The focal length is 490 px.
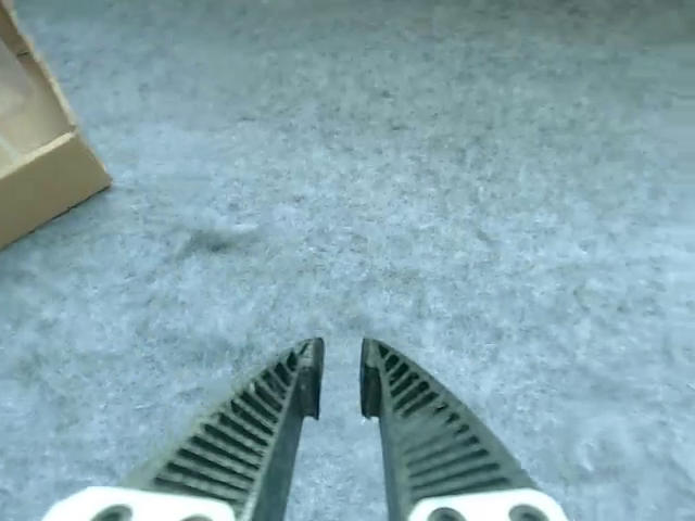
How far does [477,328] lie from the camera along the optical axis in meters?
0.226

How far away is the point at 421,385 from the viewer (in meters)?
0.110

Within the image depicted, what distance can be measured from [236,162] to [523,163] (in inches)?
6.34

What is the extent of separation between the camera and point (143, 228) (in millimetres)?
263

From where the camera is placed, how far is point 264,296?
240 mm

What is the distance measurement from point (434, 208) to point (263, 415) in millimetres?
178

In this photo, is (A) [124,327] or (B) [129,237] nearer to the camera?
(A) [124,327]

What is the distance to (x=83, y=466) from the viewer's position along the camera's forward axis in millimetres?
208

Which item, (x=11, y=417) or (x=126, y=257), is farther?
(x=126, y=257)

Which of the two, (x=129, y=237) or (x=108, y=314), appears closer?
(x=108, y=314)

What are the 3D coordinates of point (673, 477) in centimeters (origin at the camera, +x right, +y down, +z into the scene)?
(12.4, 8.5, 19.3)

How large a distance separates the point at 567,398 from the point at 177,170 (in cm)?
23.3

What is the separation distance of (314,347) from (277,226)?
145 millimetres

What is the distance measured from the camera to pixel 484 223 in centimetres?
25.2

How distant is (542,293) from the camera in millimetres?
232

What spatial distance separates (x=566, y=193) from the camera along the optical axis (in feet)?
0.845

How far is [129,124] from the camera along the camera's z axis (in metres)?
0.299

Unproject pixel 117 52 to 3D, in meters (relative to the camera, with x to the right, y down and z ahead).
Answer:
(-0.163, -0.141, 0.331)

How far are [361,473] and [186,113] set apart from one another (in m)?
0.230

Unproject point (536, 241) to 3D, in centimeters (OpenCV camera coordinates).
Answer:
(8.9, -1.0, 24.5)

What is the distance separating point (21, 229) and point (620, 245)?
1.008 ft

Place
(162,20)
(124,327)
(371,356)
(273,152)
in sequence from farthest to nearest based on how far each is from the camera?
(162,20)
(273,152)
(124,327)
(371,356)

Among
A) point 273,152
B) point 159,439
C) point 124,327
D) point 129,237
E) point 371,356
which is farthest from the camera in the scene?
point 273,152
